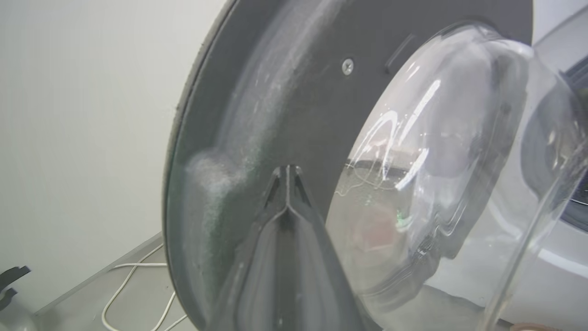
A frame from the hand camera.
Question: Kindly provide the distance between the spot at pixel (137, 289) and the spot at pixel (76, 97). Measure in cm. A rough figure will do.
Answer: 58 cm

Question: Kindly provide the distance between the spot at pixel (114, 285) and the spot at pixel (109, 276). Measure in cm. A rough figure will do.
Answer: 5 cm

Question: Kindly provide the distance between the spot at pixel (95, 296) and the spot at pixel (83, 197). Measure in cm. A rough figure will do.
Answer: 32 cm

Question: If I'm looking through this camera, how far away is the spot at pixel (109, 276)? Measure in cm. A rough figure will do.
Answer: 73 cm

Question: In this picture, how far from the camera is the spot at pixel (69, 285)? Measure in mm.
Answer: 674 mm

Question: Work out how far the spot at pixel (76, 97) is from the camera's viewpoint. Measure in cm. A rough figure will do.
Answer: 55 cm

